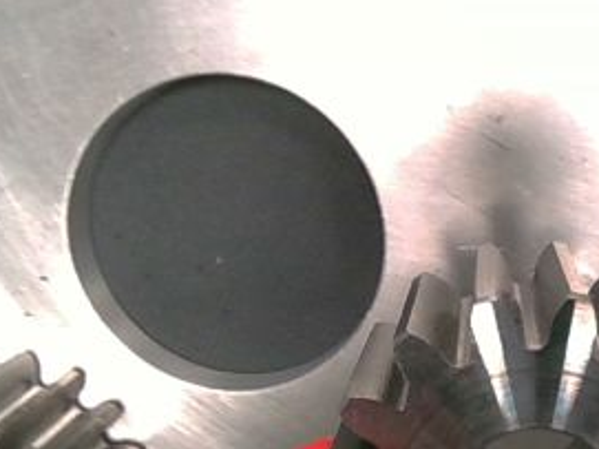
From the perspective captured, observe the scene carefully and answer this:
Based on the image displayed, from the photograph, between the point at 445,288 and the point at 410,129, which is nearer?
the point at 445,288

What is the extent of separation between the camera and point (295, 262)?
0.474 ft

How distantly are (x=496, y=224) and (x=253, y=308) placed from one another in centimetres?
4.4

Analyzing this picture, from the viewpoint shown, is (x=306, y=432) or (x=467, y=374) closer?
(x=467, y=374)

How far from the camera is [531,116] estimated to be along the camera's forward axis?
0.125 m

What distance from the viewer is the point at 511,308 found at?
0.083 m

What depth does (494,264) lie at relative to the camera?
0.103m

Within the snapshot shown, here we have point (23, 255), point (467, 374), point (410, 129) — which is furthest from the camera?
point (23, 255)

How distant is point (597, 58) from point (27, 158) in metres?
0.091

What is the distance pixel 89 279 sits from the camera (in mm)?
151

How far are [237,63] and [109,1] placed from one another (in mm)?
21

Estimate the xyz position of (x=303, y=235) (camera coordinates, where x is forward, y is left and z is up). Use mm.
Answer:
(143, -1, -2)

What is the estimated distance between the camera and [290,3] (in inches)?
5.14

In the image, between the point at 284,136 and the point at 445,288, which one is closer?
the point at 445,288

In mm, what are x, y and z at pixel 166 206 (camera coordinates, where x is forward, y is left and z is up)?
(148, 21, 3)

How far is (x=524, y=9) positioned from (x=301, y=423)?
7.6 centimetres

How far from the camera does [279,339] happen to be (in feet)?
0.485

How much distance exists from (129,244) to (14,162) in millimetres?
22

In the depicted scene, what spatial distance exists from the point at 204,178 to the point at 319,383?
0.039 m

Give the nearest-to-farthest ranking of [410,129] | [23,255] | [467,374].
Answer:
[467,374] → [410,129] → [23,255]

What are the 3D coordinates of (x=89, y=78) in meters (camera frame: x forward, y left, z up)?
(0.141, 0.032, 0.023)

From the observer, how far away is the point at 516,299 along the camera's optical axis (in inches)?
3.31

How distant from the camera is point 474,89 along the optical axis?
12.6 cm
